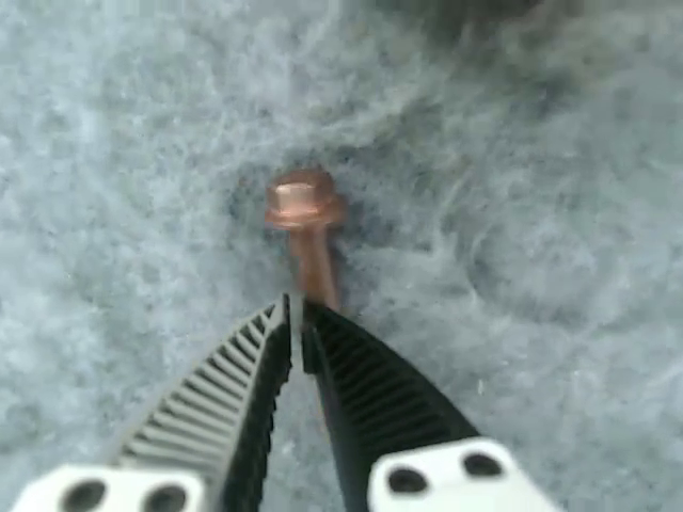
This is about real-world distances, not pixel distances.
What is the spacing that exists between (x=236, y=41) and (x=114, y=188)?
44 mm

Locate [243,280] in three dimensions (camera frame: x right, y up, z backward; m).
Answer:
(-0.025, -0.006, -0.122)

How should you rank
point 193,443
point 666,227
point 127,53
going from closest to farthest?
point 193,443
point 127,53
point 666,227

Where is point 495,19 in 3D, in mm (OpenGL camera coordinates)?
(36, 56, -114)

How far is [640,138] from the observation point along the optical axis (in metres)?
0.126

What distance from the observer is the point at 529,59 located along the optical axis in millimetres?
117

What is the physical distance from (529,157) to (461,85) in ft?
0.084

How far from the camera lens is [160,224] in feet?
0.381

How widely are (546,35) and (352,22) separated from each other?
47mm

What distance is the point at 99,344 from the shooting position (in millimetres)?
123

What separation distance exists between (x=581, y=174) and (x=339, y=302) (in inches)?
2.81

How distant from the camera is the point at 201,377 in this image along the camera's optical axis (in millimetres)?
97

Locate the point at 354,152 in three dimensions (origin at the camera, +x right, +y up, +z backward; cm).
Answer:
(0.3, 2.6, -11.7)

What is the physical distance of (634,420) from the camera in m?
0.151

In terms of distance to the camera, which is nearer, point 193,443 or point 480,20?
point 193,443

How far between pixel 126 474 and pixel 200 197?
64 mm

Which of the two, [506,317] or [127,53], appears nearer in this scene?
[127,53]

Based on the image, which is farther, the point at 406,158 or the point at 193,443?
the point at 406,158

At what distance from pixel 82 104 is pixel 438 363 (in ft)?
0.361

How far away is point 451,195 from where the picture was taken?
123 mm

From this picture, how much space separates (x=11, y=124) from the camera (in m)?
0.107

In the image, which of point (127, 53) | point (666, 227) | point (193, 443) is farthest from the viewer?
point (666, 227)

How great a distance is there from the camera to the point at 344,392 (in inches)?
3.78
